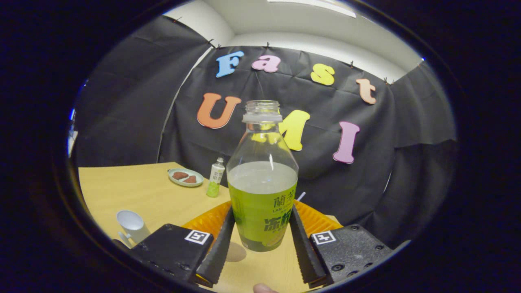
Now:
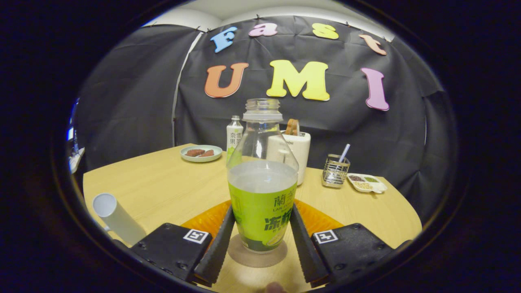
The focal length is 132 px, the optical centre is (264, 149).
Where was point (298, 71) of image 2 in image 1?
[282, 119]
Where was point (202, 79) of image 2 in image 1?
[197, 103]
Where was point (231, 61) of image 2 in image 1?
[227, 92]
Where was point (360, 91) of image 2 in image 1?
[331, 144]
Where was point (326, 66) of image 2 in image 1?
[308, 116]
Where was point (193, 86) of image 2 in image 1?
[188, 107]
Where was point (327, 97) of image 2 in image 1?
[299, 148]
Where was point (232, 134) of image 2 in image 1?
[215, 173]
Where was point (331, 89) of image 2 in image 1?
[305, 141]
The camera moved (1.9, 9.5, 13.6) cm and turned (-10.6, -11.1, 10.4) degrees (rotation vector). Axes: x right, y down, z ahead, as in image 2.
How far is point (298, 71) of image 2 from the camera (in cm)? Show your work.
Match in image 1: (282, 119)
Lens distortion: too large to triangulate
Depth ≈ 53.6 cm
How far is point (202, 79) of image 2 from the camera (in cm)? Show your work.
Match in image 1: (197, 103)
Lens distortion: too large to triangulate
Depth ≈ 71.2 cm
